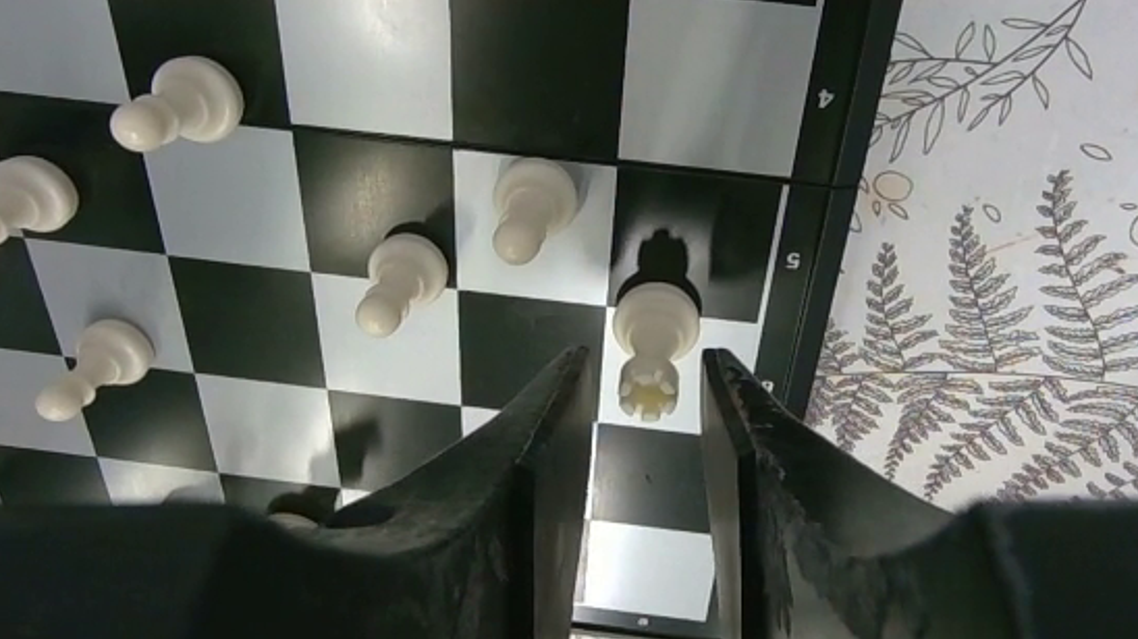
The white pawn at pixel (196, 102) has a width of 2.2 cm.
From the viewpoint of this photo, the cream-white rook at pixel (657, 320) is 16.0 cm away.
